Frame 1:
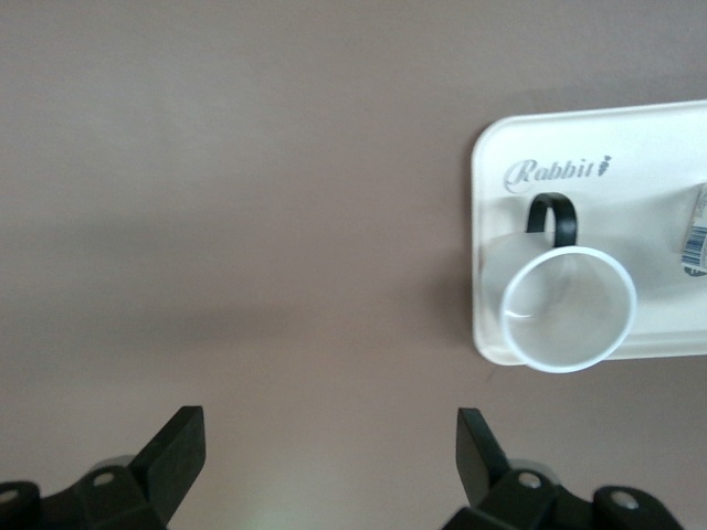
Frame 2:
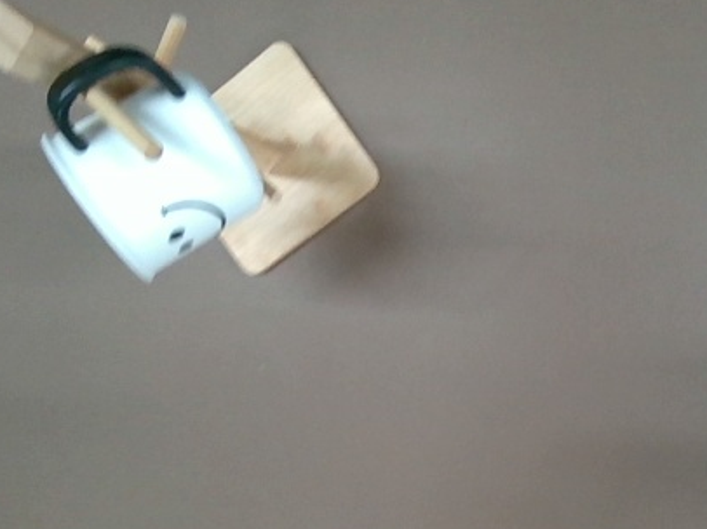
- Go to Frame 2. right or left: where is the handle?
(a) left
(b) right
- a
